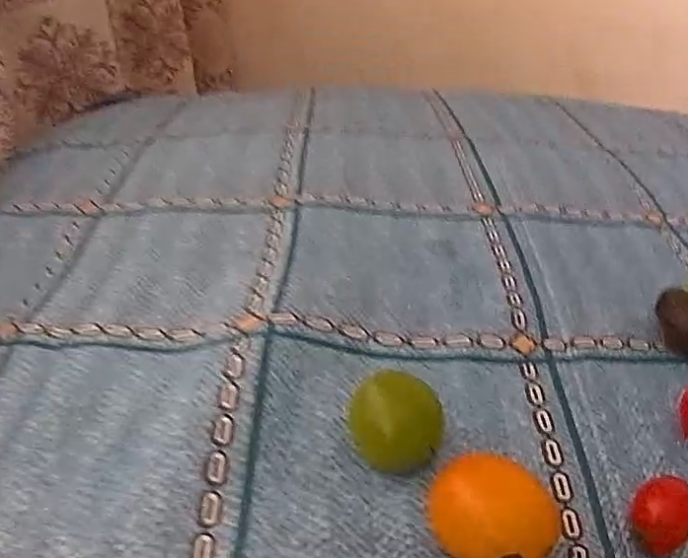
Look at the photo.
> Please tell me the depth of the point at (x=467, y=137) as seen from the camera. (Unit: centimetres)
48.3
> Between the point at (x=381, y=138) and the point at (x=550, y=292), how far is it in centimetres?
21.3
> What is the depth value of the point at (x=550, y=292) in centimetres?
30.8
